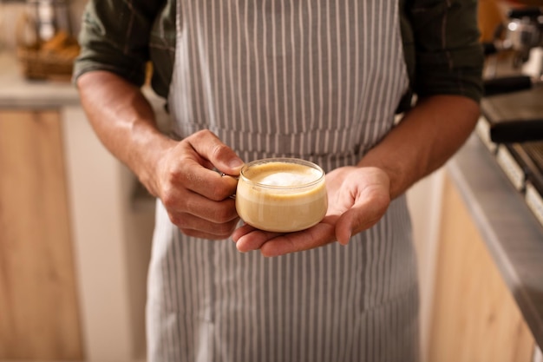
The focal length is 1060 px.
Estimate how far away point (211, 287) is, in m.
1.54
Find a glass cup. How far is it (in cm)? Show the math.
Position in the image: (281, 194)
Opposite edges: (236, 194), (326, 195)
Span in pixels = sqrt((326 - 236)^2 + (195 - 194)^2) = 90 px
Physical span: about 10.6 cm
Depth = focal length * physical span / span in pixels = 1060 * 10.6 / 90 = 124.8 cm
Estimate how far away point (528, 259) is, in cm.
153.3
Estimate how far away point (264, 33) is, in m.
1.41
